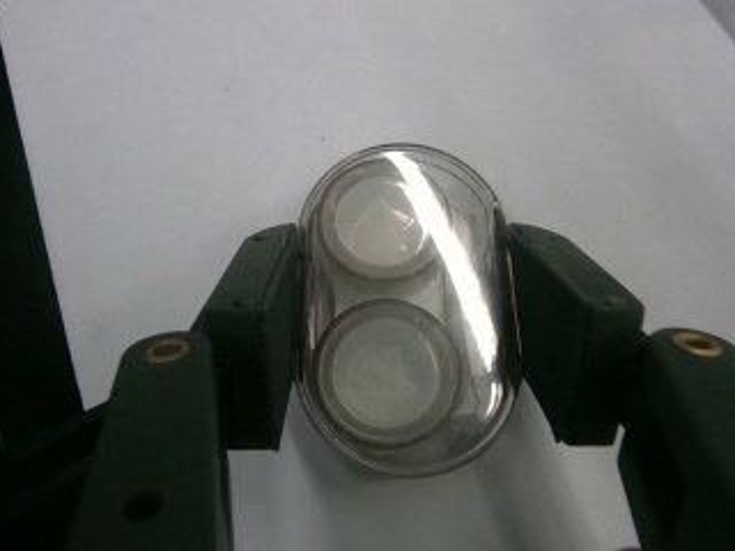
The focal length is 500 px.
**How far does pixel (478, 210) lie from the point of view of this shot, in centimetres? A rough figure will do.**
About 9 cm.

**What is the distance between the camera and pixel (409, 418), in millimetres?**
About 81 mm.

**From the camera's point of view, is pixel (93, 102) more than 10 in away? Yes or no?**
No.

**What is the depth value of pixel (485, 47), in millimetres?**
About 133 mm.

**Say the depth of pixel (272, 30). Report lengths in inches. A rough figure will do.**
About 5 in.

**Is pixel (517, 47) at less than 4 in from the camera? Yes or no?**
No.

